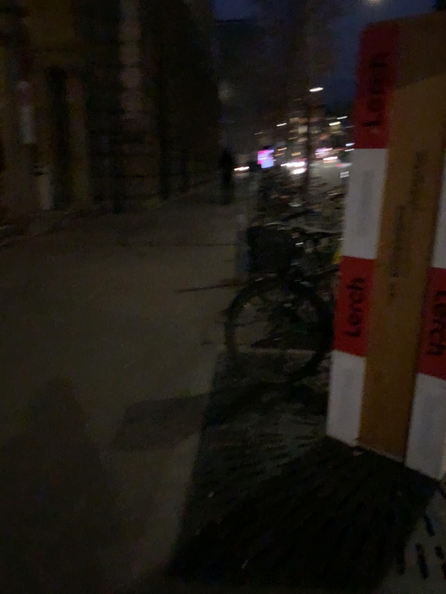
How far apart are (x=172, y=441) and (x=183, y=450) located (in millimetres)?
96

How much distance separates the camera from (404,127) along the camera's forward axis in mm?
2139

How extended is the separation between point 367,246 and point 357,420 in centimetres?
91

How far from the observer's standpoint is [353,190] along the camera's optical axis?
2334 mm

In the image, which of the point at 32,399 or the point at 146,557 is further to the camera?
the point at 32,399

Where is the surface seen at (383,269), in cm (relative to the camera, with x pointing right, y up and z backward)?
(76, 10, -233)

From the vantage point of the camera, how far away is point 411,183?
7.17 ft

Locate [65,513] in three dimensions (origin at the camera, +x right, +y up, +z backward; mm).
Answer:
(-642, -910, -2012)

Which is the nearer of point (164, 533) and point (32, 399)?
point (164, 533)

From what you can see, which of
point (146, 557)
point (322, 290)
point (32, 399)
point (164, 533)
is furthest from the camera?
point (322, 290)

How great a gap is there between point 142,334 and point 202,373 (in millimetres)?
851

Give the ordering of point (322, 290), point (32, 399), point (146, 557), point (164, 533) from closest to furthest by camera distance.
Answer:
1. point (146, 557)
2. point (164, 533)
3. point (32, 399)
4. point (322, 290)

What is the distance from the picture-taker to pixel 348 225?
2385 mm

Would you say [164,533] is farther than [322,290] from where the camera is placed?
No

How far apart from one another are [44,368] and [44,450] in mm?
966

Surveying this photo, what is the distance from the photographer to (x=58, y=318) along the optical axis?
427cm

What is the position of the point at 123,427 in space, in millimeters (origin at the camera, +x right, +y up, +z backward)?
(-532, -735, -2648)

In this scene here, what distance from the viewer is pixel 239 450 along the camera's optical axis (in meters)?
2.52

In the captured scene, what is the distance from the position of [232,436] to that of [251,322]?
5.61ft

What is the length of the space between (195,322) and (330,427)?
181cm

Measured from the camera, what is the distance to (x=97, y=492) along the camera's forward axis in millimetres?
2139

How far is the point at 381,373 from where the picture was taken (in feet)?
7.95

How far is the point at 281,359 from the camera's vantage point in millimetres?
3422
